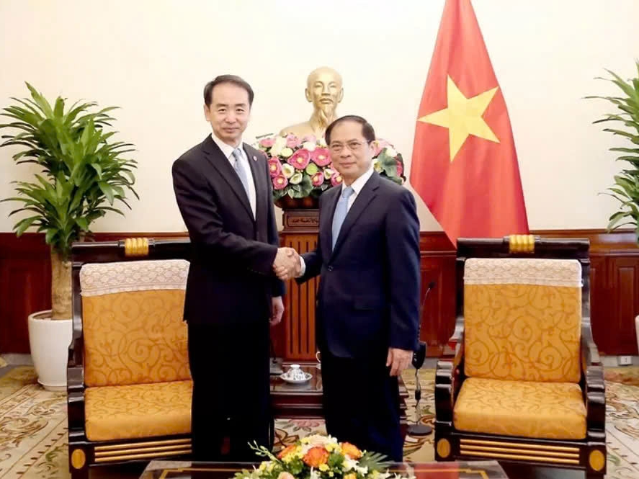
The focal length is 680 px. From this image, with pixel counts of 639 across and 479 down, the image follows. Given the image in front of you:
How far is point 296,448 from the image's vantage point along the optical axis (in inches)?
60.7

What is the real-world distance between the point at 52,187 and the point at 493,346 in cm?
268

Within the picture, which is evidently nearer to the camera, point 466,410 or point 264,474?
point 264,474

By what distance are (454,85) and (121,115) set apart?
2.20 m

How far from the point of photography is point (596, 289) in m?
4.62

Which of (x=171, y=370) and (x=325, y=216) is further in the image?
(x=171, y=370)

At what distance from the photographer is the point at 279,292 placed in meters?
2.60

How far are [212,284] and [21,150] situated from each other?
9.65ft

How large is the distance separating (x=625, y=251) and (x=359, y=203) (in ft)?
9.99

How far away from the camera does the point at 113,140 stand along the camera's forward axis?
4583 millimetres

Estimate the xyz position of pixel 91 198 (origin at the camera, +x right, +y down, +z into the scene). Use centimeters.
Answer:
(-139, -25, 413)

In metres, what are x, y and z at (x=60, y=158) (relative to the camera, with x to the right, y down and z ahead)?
(-1.53, -0.48, 4.00)

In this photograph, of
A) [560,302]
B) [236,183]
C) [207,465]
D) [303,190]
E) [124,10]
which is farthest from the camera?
[124,10]

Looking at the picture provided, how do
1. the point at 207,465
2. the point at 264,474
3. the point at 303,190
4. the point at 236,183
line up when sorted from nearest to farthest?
the point at 264,474, the point at 207,465, the point at 236,183, the point at 303,190

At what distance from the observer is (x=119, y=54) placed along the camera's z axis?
4529mm

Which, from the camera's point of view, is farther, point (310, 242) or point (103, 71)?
point (103, 71)

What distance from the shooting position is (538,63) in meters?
4.58

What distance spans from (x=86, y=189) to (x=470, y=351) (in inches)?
97.3

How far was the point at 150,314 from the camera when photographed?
2.86m

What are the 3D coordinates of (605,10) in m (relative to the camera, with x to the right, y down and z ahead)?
(1.89, -1.51, 4.55)

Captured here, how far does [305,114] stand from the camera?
460 cm

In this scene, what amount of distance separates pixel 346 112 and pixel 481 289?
209 cm

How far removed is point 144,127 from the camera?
180 inches
